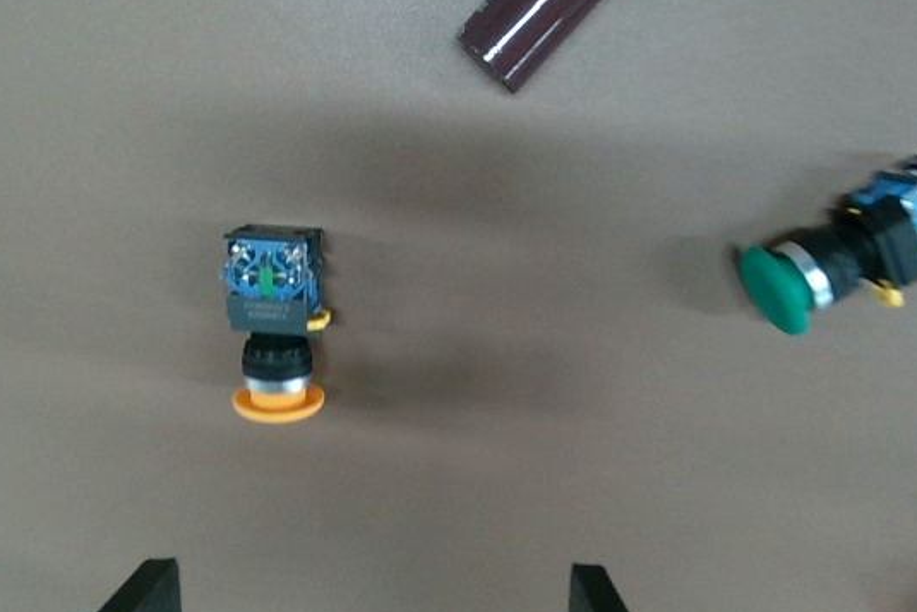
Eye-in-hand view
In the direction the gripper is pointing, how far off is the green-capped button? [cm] 9.5 cm along the approach axis.
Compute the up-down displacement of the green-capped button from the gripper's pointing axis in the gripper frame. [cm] 6.9 cm up in the wrist view.
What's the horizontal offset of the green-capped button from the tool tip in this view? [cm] That's 14.5 cm right.
